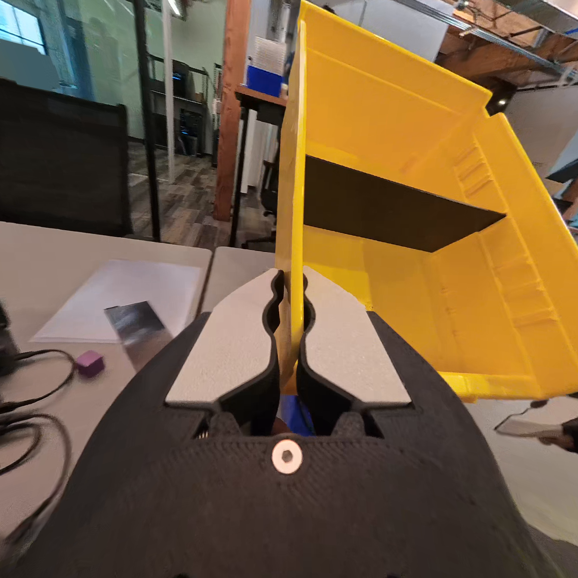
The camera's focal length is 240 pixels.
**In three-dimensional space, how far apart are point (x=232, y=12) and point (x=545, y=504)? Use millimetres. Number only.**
3109

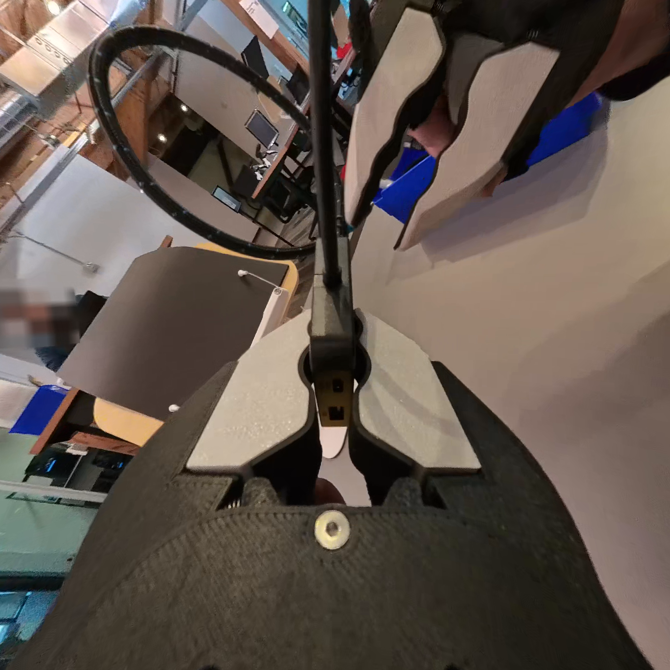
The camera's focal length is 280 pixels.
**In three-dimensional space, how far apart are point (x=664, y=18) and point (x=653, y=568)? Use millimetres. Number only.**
290

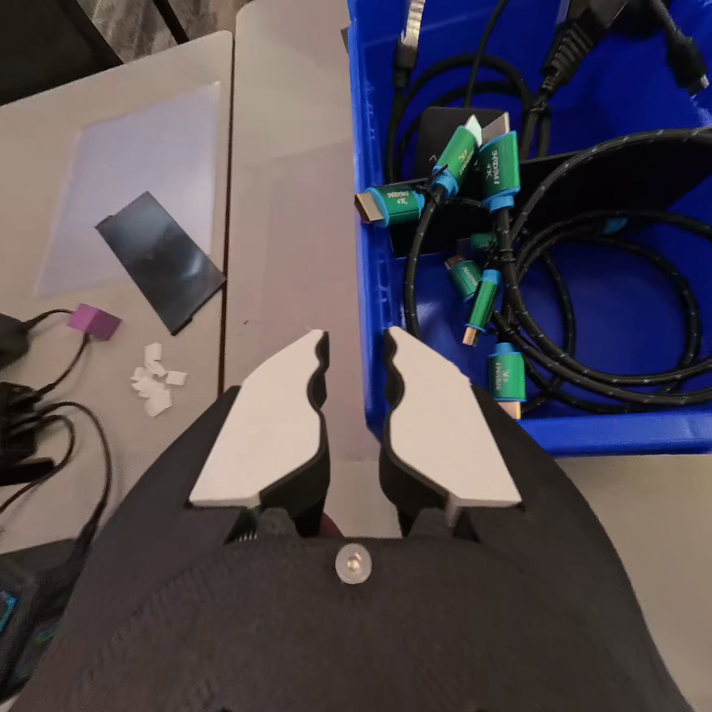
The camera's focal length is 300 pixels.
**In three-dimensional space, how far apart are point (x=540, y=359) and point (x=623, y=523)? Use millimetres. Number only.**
107

